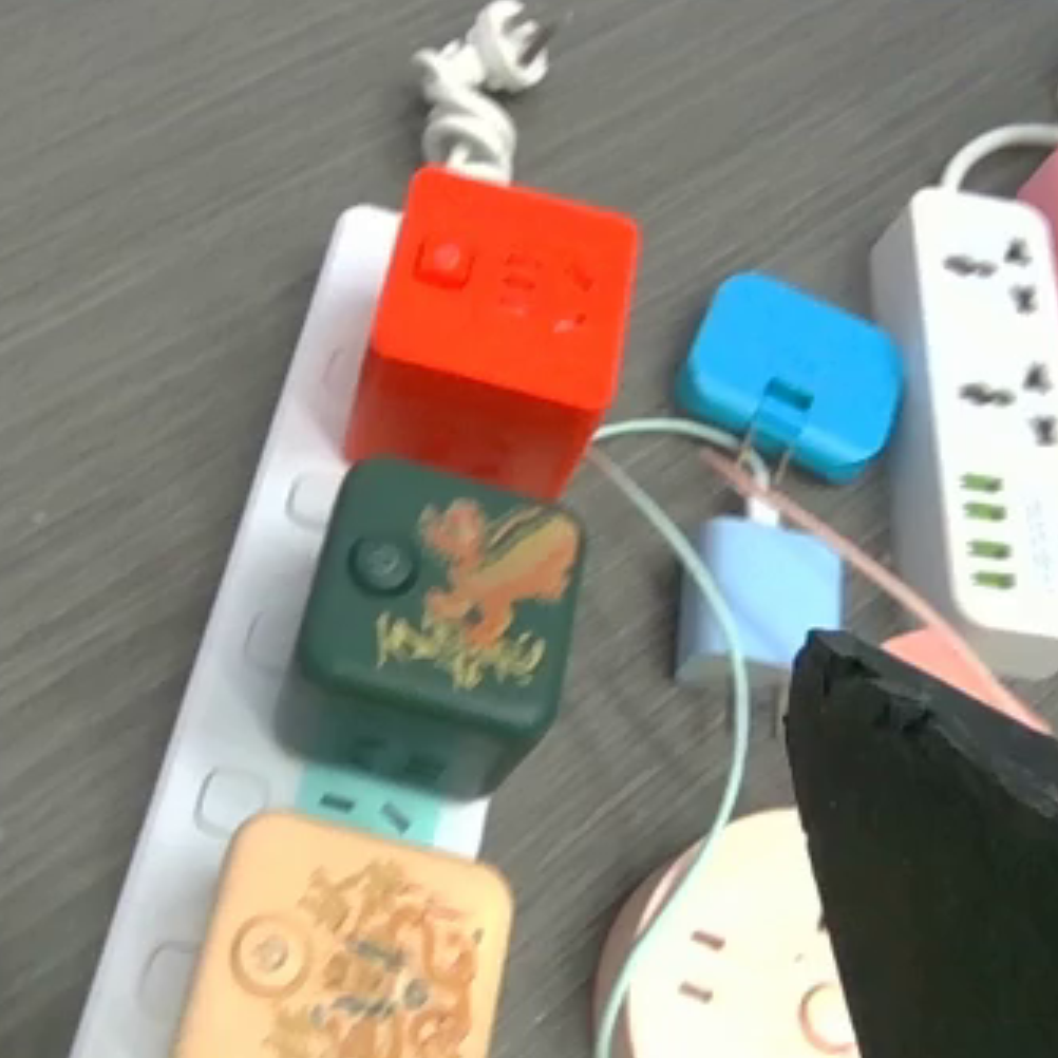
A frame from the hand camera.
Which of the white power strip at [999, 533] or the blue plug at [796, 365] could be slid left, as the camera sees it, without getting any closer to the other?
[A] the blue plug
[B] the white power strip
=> A
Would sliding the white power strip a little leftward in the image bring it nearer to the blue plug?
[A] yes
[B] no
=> A
